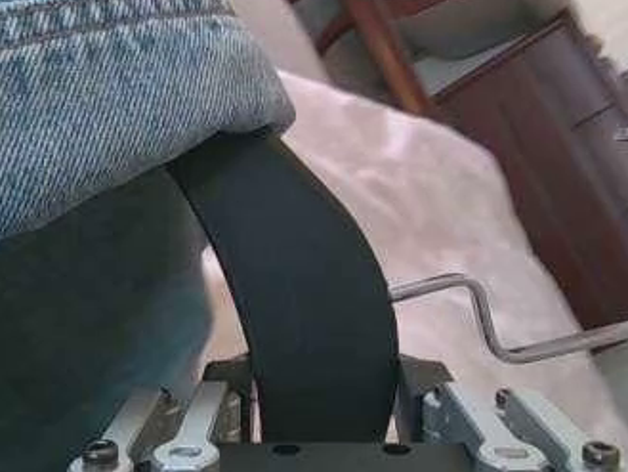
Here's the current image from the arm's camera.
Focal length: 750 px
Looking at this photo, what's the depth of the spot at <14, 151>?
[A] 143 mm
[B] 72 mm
[A]
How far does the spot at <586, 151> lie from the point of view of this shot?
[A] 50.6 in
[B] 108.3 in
[B]
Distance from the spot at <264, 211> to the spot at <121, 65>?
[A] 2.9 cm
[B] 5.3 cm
[B]
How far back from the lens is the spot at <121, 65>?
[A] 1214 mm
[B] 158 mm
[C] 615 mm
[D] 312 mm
[B]
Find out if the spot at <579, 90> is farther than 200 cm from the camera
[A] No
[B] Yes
[B]
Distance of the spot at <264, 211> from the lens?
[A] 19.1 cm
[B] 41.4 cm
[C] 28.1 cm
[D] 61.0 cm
[A]
